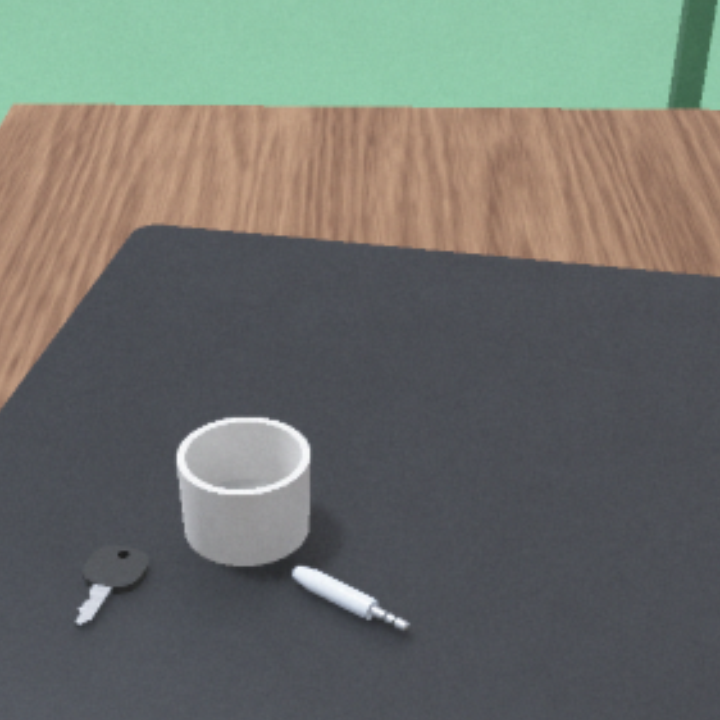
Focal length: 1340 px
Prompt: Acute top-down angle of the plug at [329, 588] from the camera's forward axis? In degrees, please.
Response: roughly 54 deg

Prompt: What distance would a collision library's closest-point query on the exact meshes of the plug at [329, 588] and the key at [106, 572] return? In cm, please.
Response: roughly 4.9 cm

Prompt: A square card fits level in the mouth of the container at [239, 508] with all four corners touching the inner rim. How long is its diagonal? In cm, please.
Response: roughly 4.0 cm

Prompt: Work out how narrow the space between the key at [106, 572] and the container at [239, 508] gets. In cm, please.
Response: roughly 1.7 cm

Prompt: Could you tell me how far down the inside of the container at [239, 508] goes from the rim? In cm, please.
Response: roughly 2.5 cm

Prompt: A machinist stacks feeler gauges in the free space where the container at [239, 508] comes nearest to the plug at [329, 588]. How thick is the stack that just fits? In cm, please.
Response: roughly 1.2 cm

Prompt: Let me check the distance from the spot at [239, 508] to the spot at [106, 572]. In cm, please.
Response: roughly 5.1 cm

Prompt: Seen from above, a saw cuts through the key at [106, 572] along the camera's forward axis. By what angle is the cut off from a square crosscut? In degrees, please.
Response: roughly 74 deg

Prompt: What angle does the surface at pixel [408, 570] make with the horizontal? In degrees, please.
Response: roughly 0 deg

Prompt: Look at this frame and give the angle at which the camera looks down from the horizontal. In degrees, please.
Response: roughly 32 deg

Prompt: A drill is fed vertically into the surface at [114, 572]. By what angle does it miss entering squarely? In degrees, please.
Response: roughly 1 deg

